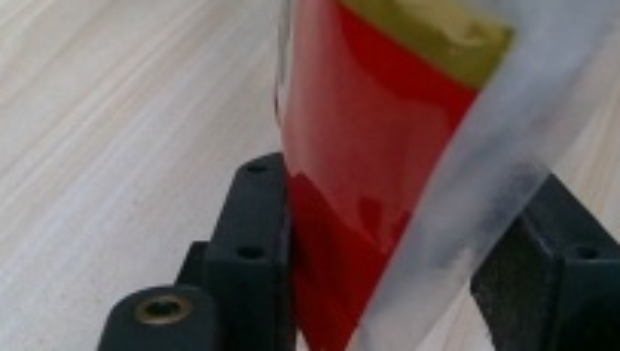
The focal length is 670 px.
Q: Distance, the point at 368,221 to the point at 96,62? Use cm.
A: 20.0
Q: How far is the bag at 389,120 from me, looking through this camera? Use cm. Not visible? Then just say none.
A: 7.3
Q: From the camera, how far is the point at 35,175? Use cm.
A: 21.9
